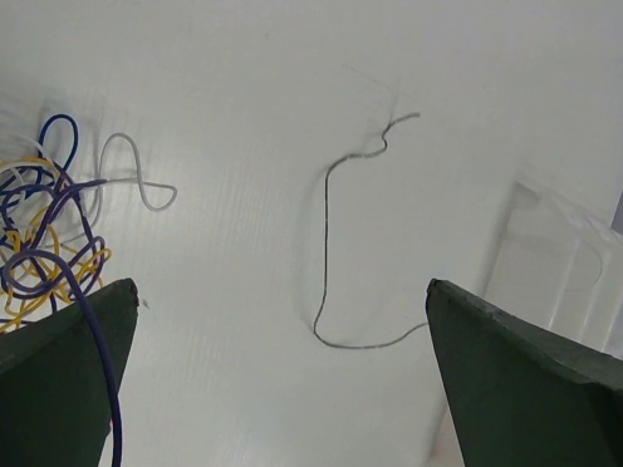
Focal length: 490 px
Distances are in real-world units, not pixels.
Determine the distance from pixel 271,78 to pixel 319,411. Reply in plain English. -> The segment joining pixel 271,78 and pixel 319,411 has a length of 273 mm.
Which has the lower depth value, pixel 122,399 or pixel 319,411? Reply in plain English. -> Of pixel 122,399 and pixel 319,411, the one in front from the camera's view is pixel 122,399.
Pixel 564,219 — depth? Reply in plain English. -> The distance from the camera to pixel 564,219 is 527 mm.
What depth does the camera see pixel 395,402 at? Reply in plain English. -> From the viewpoint of this photo, pixel 395,402 is 498 mm away.
Looking at this photo, what's the depth of pixel 343,294? Reply in plain English. -> Pixel 343,294 sits 399 mm from the camera.
Give the depth of pixel 564,170 relative to the camera. Reply in plain English. -> Measured from the camera, pixel 564,170 is 645 mm away.
